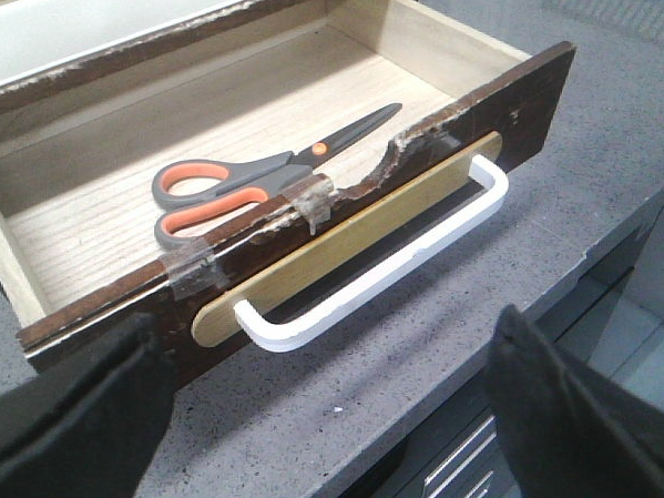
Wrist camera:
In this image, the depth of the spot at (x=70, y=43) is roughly 28 cm.
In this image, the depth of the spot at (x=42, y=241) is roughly 32 cm.
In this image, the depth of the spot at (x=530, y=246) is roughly 45 cm.
